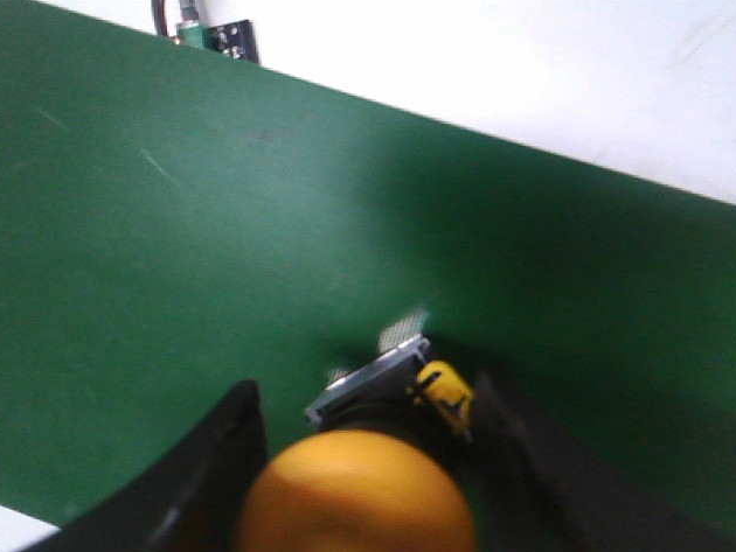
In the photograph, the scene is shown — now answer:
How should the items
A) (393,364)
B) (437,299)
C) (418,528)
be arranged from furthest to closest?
(437,299), (393,364), (418,528)

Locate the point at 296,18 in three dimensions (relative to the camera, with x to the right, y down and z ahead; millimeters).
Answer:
(-26, -93, 207)

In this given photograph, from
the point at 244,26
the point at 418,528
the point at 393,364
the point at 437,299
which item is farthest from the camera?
the point at 244,26

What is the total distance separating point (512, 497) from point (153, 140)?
128mm

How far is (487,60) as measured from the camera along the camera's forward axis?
20.7 centimetres

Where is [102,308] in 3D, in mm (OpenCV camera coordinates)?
(-76, 9, 165)

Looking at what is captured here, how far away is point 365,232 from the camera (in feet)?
0.50

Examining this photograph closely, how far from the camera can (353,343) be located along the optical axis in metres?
0.16

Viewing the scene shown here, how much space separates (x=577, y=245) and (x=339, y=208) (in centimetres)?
6.2

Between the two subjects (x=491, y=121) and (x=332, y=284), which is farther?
(x=491, y=121)

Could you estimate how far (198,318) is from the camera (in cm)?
16.2

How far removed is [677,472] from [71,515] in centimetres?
17.4

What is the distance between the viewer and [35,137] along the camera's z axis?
0.16 metres

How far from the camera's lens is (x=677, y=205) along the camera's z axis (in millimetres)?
144

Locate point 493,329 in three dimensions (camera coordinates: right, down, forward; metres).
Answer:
(0.033, 0.014, 0.154)

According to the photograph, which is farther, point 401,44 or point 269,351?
point 401,44

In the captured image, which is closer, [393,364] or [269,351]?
[393,364]

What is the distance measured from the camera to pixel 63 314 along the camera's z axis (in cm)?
16.7

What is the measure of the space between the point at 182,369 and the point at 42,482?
0.06m

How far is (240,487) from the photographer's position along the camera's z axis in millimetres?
83

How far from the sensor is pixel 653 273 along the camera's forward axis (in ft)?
0.48

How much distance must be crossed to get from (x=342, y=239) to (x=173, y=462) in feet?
0.27

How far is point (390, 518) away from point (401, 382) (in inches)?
1.94
